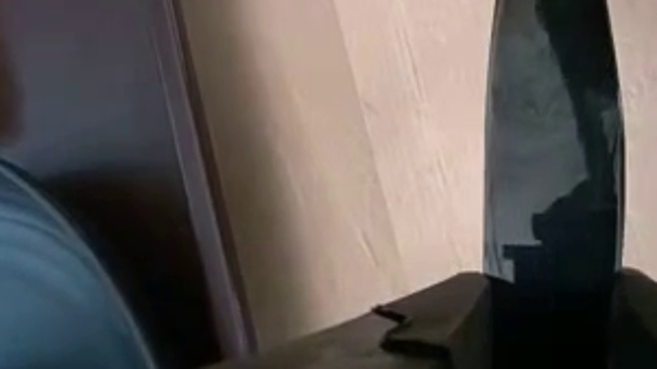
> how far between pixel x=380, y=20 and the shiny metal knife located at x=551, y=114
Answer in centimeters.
10.9 centimeters
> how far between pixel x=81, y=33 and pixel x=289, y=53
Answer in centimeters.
8.1 centimeters
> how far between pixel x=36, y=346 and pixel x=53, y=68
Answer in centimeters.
9.0 centimeters
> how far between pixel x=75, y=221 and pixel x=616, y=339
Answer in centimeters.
14.7 centimeters
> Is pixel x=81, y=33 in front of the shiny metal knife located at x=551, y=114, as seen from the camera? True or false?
false
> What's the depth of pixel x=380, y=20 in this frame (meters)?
0.192 meters
